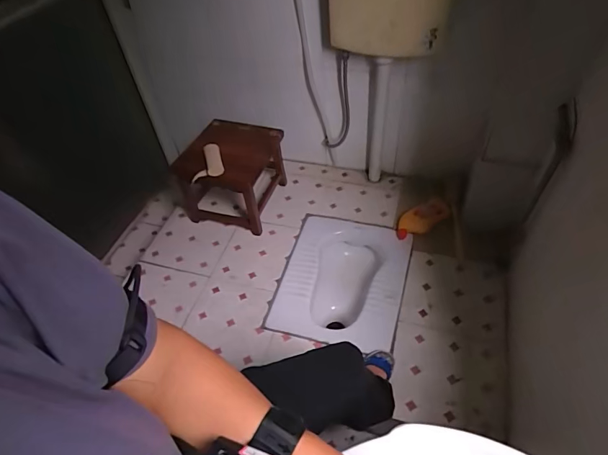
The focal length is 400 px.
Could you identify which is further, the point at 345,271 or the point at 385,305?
the point at 345,271

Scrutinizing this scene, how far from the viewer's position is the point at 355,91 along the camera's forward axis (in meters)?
1.44

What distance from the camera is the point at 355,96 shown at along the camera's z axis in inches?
57.34

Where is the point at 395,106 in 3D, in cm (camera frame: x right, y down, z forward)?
(32.6, -43.1, 143.1)

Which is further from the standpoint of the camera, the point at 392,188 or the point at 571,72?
the point at 392,188

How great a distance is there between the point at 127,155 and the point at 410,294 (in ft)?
4.58

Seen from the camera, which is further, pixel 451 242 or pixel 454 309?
pixel 451 242

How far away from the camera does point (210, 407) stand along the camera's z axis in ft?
1.15

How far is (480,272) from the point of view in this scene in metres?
1.37

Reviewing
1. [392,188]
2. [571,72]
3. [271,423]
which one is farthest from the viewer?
[392,188]

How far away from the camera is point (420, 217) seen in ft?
4.97

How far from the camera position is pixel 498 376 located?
3.811 feet

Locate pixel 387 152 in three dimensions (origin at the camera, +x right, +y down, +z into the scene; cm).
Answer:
(33.4, -30.0, 160.4)

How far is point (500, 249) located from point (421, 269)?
271 mm

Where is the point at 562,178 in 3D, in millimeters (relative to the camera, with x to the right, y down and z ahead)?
(826, -156, 1288)

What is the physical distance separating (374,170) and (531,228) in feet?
2.05

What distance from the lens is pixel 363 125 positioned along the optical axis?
1564mm

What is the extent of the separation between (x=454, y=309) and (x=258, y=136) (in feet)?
2.93

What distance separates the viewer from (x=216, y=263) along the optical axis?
1.48 m

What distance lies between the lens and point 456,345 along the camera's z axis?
122.3cm

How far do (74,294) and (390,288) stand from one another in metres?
1.22

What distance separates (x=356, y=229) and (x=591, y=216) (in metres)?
0.77

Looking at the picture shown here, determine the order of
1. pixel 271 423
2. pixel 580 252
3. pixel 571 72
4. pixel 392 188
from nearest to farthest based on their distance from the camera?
pixel 271 423 < pixel 571 72 < pixel 580 252 < pixel 392 188
